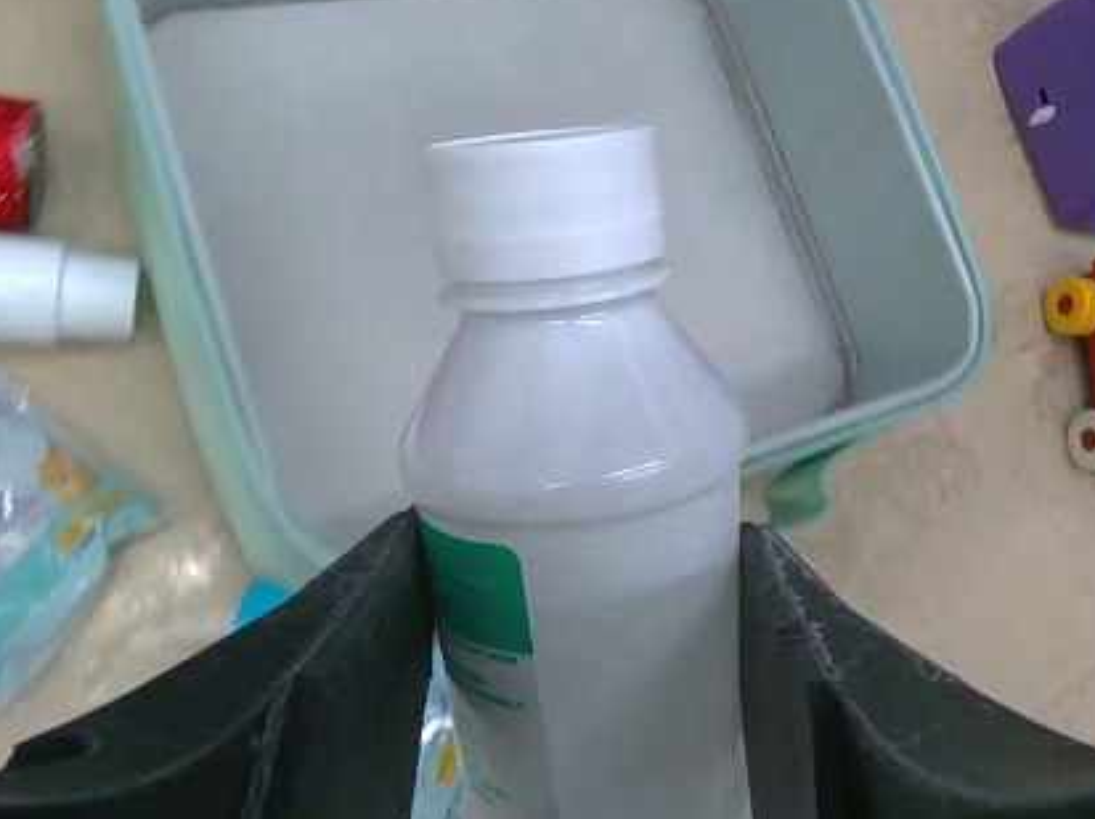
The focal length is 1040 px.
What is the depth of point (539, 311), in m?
0.118
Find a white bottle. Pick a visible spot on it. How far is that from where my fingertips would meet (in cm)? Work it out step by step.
Where the fingertips would meet: at (582, 542), depth ≈ 14.8 cm
White bottle: at (574, 449), depth ≈ 11.6 cm
Forward = object depth - fingertip depth = 11.6 - 14.8 = -3.2 cm
Right of the fingertips ≈ 0.1 cm
Down from the fingertips ≈ -1.6 cm
Straight-line distance = sqrt(forward^2 + right^2 + down^2) = sqrt((-3.2)^2 + 0.1^2 + (-1.6)^2) = 3.6 cm
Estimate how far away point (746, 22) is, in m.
0.429
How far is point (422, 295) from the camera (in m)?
0.359
